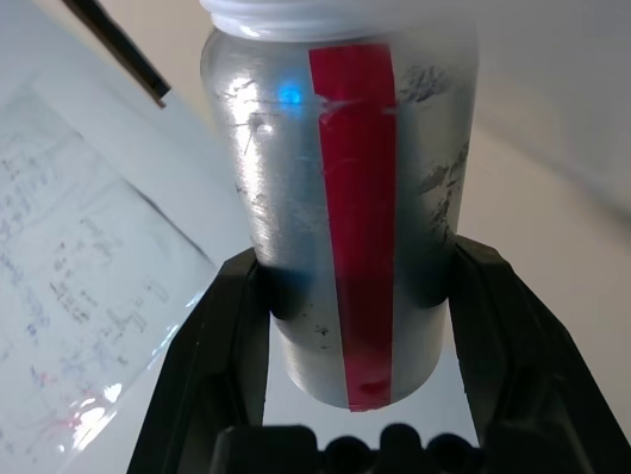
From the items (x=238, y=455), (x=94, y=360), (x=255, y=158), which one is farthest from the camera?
(x=94, y=360)

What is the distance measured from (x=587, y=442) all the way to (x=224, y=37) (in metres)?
0.082

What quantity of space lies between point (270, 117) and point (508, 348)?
0.056 metres

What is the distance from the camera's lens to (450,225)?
98 mm

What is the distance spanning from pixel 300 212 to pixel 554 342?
0.164 feet

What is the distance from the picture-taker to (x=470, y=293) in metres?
0.098

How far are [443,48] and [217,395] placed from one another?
68 mm

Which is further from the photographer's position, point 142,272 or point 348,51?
point 142,272

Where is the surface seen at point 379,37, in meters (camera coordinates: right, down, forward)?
(0.010, -0.030, 0.070)

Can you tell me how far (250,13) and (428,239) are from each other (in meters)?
0.052

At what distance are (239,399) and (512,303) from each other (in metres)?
0.054

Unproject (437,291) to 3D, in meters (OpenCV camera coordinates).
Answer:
(0.028, 0.012, 0.107)

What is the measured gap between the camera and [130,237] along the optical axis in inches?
29.01

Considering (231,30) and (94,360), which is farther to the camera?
(94,360)

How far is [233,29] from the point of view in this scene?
0.075m

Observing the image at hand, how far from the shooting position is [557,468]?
0.190 feet

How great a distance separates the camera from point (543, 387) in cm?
7.5

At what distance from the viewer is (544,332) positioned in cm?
8.2

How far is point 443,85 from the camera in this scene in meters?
0.074

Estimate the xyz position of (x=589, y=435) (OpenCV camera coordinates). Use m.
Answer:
(0.039, 0.028, 0.066)

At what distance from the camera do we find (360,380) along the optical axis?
0.372ft

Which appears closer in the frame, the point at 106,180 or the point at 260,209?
the point at 260,209

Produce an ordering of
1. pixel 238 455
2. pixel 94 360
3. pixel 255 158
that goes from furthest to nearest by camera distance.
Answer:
pixel 94 360, pixel 255 158, pixel 238 455
